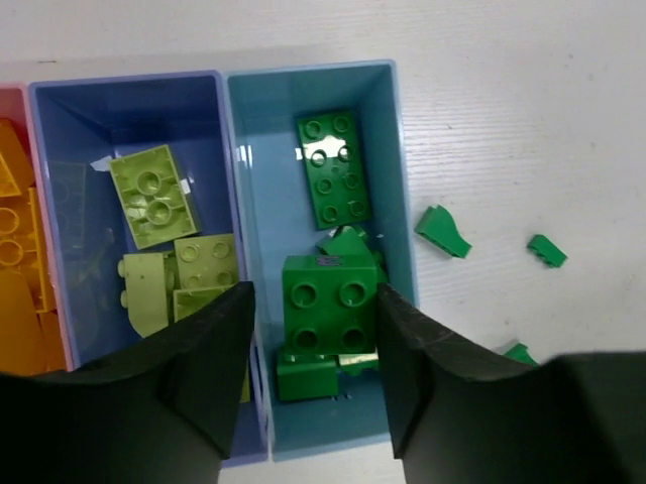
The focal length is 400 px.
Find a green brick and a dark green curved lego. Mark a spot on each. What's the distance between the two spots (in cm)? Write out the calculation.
Green brick: at (159, 214), depth ≈ 20.4 cm
Dark green curved lego: at (436, 226), depth ≈ 23.2 cm
Difference in the image plane ≈ 15.1 cm
Depth difference = 23.2 - 20.4 = 2.8 cm
Distance = √(difference in the image plane² + depth difference²) = √(15.1² + 2.8²) = 15.4 cm
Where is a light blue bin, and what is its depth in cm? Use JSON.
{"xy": [265, 100], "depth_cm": 19.3}
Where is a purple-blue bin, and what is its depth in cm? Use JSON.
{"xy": [91, 120], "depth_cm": 18.4}
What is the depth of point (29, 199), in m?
0.193
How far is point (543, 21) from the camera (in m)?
0.248
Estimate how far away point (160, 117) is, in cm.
19.7
